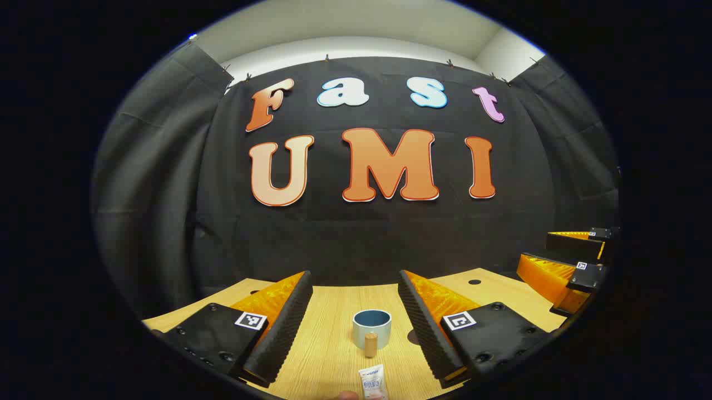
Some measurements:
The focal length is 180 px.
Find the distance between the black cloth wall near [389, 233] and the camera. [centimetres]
65.7cm
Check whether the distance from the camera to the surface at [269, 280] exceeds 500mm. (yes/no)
yes
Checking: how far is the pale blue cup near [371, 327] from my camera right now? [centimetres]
25.4cm
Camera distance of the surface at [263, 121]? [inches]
27.7in
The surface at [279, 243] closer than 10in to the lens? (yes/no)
no
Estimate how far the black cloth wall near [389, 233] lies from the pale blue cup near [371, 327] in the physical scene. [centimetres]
43.5cm
